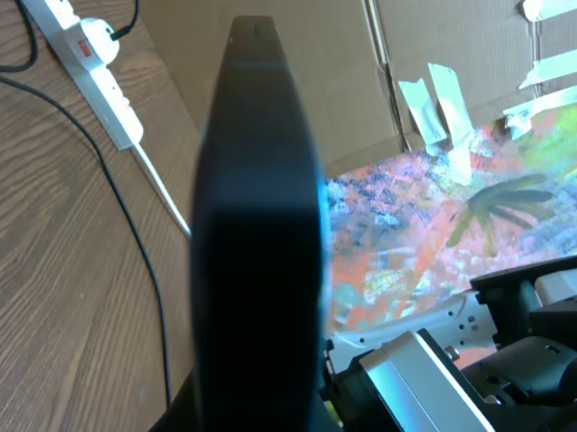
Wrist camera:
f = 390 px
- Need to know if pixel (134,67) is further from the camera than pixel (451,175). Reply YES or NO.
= NO.
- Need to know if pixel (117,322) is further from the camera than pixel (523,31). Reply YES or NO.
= NO.
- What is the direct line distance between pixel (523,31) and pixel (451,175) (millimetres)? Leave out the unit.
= 344
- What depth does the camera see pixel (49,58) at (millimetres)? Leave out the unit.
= 404
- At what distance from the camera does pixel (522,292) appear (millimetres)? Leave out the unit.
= 446
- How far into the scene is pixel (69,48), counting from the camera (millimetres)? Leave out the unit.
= 416
